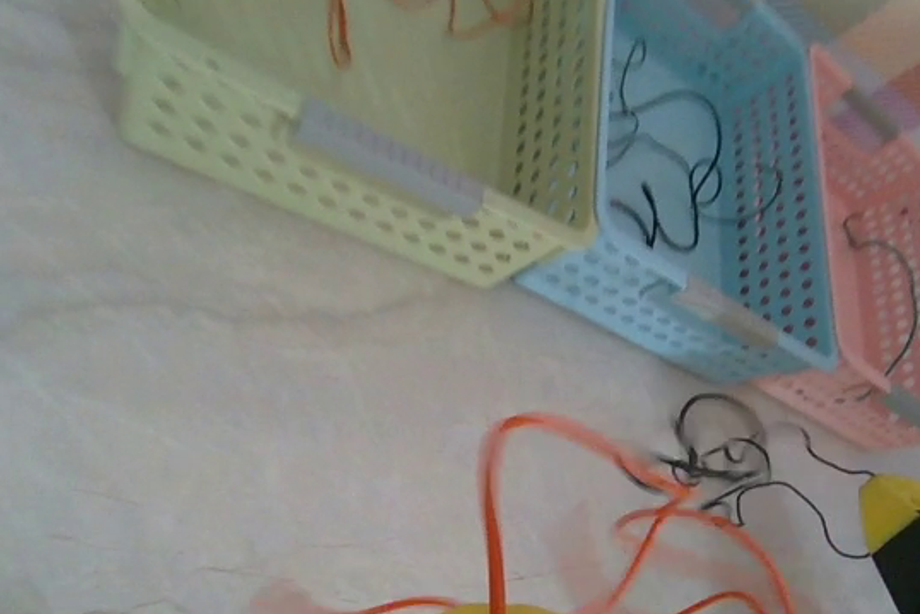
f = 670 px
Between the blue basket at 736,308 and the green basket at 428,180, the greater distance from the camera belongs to the blue basket.
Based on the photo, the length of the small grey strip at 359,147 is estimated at 8 cm.
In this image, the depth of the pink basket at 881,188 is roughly 65 cm.
